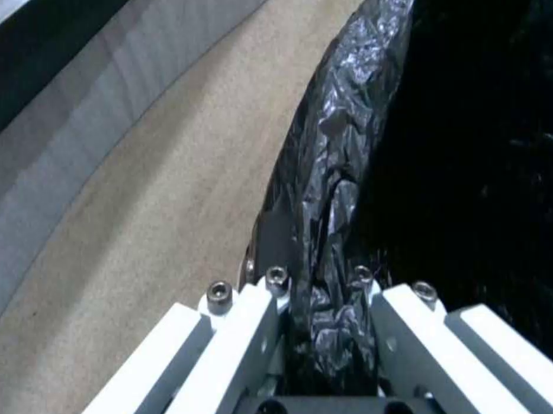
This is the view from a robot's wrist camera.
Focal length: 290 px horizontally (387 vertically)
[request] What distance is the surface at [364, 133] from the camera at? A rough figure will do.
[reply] 12 centimeters.
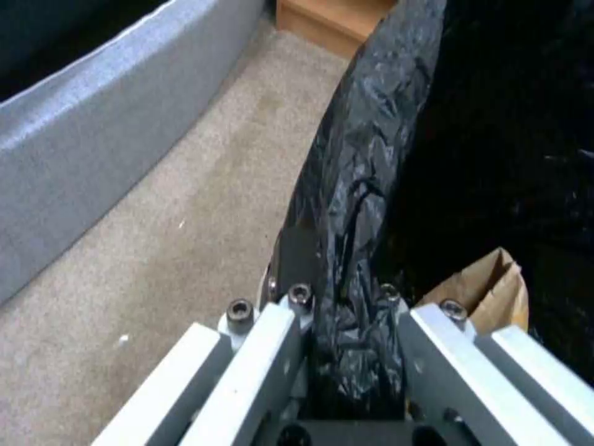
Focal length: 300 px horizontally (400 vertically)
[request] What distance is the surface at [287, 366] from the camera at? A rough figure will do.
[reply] 8 centimeters.
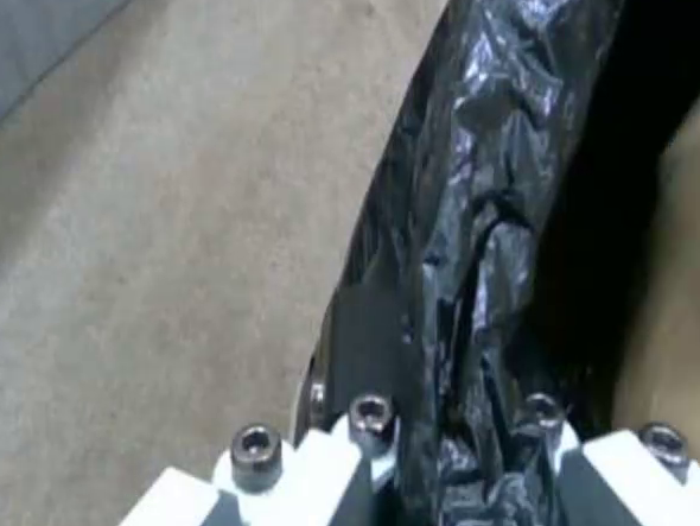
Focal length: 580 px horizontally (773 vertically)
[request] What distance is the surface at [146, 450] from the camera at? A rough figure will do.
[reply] 46 centimeters.
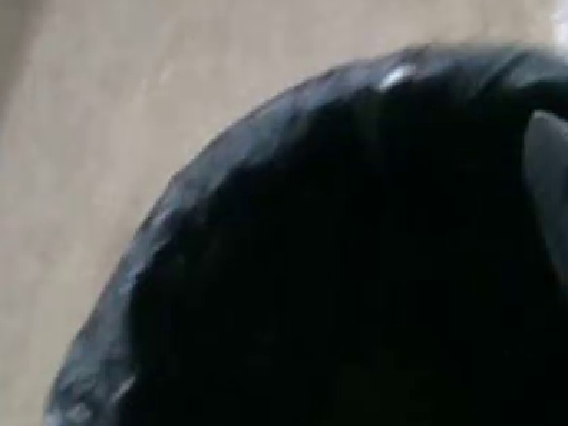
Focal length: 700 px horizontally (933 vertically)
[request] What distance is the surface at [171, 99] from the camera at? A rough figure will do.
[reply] 60 centimeters.
